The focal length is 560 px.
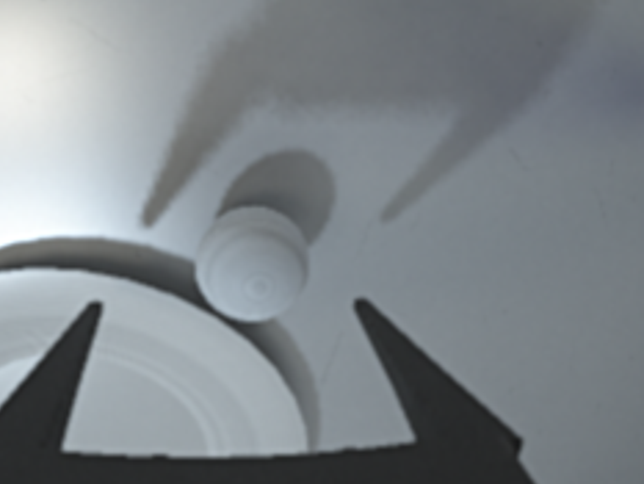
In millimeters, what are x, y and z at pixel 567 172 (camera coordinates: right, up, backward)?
(111, 26, -237)

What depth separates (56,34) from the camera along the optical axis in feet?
0.559

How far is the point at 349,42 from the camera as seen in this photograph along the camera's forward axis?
0.641ft

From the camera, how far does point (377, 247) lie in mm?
227

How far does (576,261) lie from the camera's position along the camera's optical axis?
0.839 feet

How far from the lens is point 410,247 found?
0.231 metres

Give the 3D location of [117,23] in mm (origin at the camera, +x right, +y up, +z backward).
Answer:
(-70, 75, -174)

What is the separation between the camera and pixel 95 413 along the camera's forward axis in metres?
0.224

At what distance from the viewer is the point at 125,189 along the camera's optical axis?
7.72 inches

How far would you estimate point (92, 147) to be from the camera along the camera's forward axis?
0.616 ft

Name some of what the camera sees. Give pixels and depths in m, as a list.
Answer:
- ball (252,264): 0.176 m
- plate (125,394): 0.223 m
